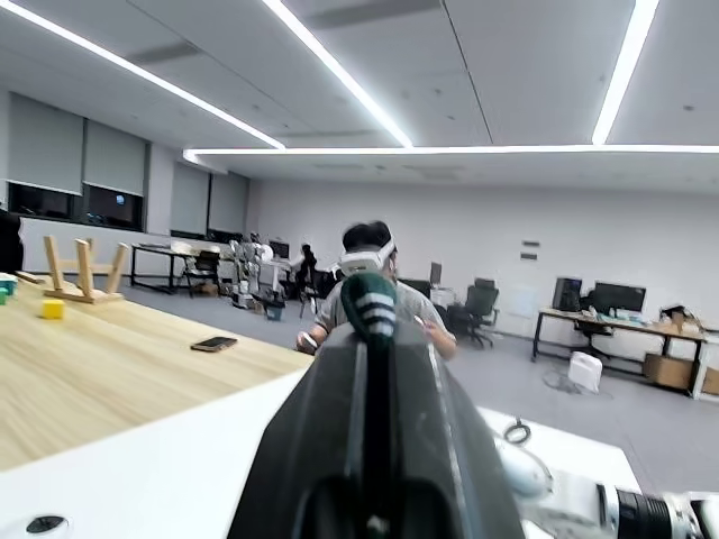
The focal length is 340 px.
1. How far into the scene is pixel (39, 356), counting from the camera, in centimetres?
66.0 centimetres
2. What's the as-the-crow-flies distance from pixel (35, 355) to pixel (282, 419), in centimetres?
87.7 centimetres
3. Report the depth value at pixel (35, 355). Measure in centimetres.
66.2 centimetres
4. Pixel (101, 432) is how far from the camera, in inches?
18.4 inches
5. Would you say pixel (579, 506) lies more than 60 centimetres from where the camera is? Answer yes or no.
no
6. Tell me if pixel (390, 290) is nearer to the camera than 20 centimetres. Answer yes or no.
yes
